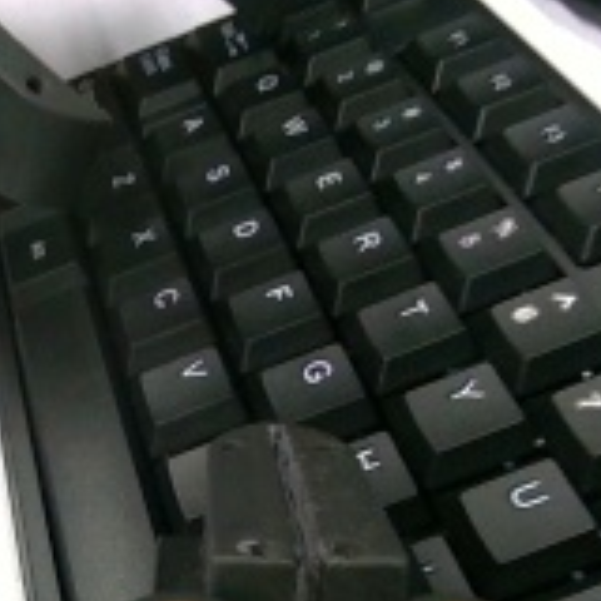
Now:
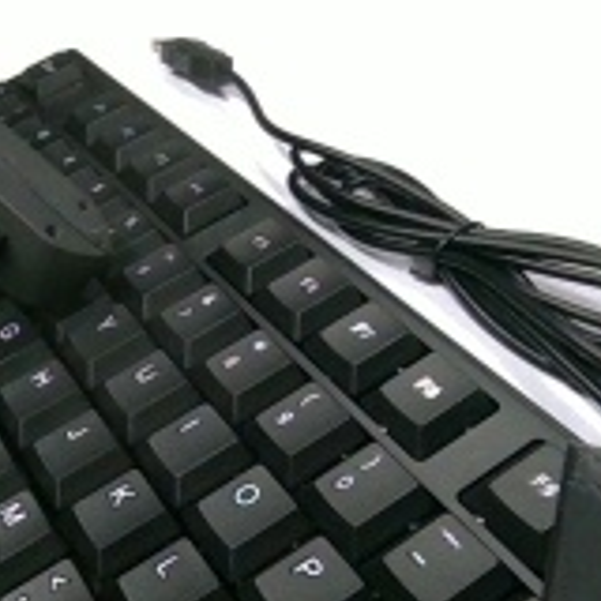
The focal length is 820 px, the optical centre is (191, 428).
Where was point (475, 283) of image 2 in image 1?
out of view
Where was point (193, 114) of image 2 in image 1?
[575, 56]
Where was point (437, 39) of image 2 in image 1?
out of view
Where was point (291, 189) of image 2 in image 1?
out of view
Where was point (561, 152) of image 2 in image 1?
out of view
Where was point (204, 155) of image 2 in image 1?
out of view
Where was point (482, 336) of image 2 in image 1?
out of view
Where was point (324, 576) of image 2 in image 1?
out of view
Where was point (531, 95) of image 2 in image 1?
out of view
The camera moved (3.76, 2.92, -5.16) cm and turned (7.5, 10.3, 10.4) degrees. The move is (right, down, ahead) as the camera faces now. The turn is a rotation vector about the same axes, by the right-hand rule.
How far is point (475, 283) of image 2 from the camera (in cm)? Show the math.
Match in image 1: out of view, so can't triangulate
Depth ≈ 18.9 cm
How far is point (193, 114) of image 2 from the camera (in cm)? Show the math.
Match in image 1: (575, 56)
Lens distortion: small
With the camera's turn undone = (575, 56) rotated by (-7.5, -10.3, -10.4) degrees = (339, 152)
Shift in x = 339 − 193 = 146 px
Pixels from centre = 339 − 191 = 148 px
Depth = (focal length × move right − pixels from centre × move ahead) / shift = (820 × 3.76 − 148 × (-5.16)) / 146 = (3083.2 − (-763.68)) / 146 = 3846.88 / 146 = 26.3 cm
